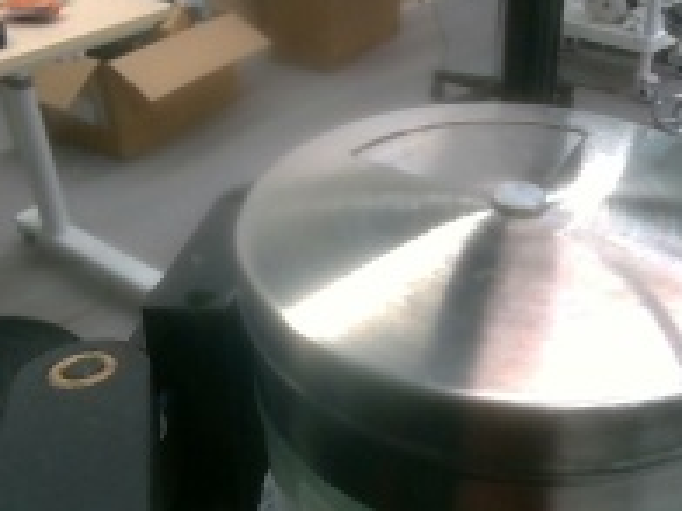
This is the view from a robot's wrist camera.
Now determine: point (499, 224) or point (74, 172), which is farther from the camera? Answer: Point (74, 172)
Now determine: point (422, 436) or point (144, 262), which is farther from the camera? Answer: Point (144, 262)
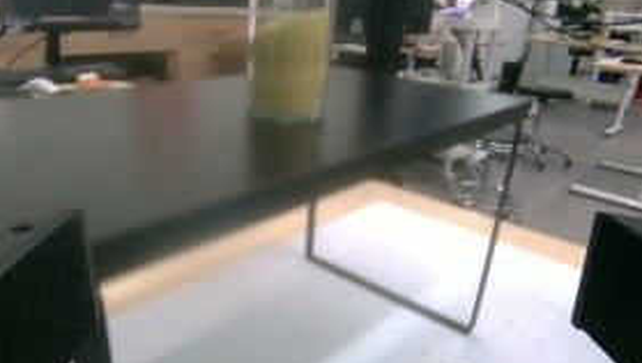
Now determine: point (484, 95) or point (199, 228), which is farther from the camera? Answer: Point (484, 95)
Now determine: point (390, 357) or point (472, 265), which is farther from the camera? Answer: Point (472, 265)
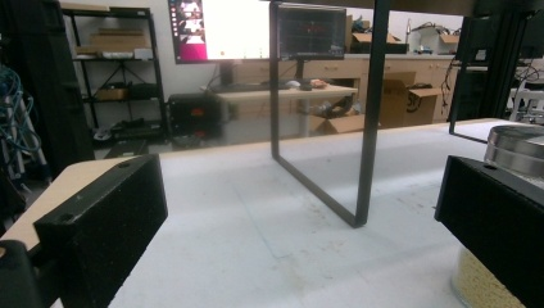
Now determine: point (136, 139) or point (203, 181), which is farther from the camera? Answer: Point (136, 139)
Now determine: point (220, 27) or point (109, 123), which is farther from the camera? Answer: Point (109, 123)
